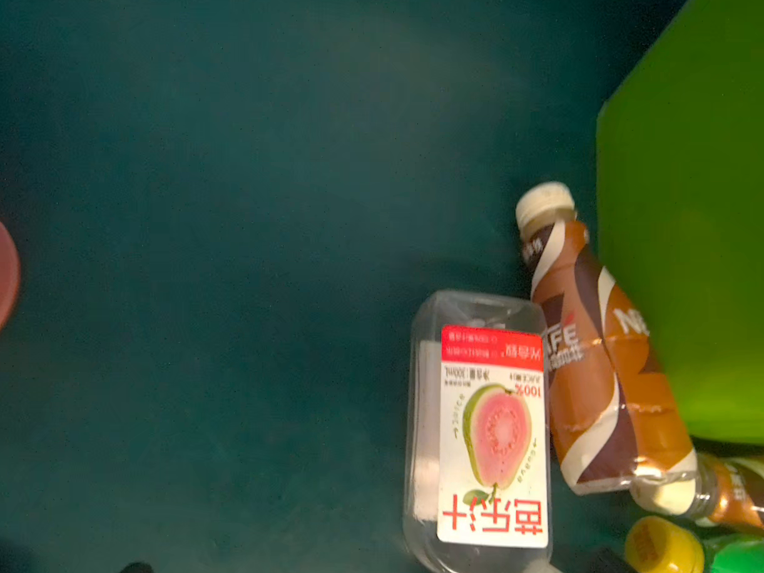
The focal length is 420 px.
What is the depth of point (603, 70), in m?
0.325
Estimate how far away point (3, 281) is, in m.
0.203
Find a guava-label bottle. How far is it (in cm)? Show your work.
Pixel: (476, 488)
Opposite edges: (405, 481), (548, 479)
Span in the image = √((548 − 405)² + (481 − 479)²) = 143 px
True span ≈ 6.6 cm
Distance = focal length × true span ÷ span in the image = 420 × 6.6 ÷ 143 = 19.4 cm
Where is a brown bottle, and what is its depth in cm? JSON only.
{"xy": [622, 441], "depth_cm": 19.1}
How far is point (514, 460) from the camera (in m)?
0.193
